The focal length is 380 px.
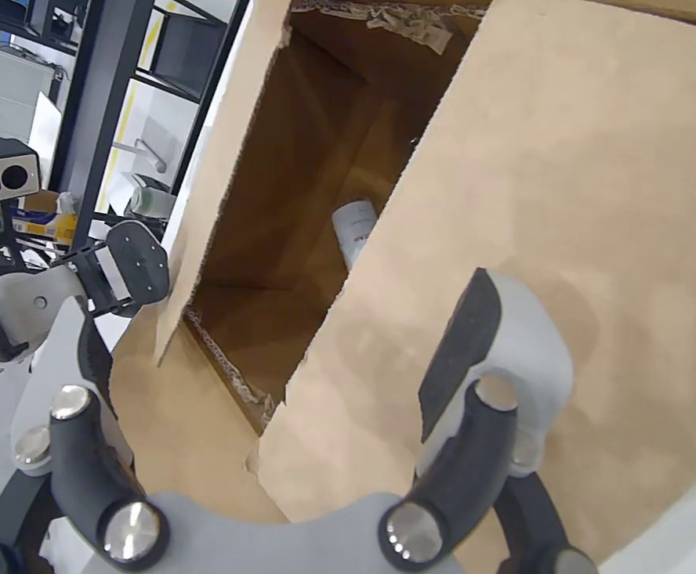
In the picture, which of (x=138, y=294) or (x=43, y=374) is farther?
(x=138, y=294)

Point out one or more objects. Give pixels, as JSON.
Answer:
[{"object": "white bottle", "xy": [355, 222]}]

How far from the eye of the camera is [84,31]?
0.680m

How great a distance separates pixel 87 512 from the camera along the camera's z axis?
0.061 meters

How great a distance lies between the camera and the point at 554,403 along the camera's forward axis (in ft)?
0.267

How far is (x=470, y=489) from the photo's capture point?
0.070 meters

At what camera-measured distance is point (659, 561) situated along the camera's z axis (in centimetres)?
24.3

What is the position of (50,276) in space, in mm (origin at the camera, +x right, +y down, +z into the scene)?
(-200, -4, 229)

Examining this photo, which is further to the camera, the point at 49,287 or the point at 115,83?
the point at 115,83

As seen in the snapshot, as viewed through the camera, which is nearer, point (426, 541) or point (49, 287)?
point (426, 541)

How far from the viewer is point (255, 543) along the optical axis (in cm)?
6.3

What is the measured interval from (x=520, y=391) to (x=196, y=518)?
0.064 m

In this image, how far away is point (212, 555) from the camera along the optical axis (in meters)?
0.062

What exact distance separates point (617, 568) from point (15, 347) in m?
0.404

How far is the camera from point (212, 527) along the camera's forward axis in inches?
2.52

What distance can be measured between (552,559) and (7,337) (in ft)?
0.931

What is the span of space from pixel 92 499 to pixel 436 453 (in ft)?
0.208

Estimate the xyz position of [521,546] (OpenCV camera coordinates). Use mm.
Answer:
(34, 51, 81)
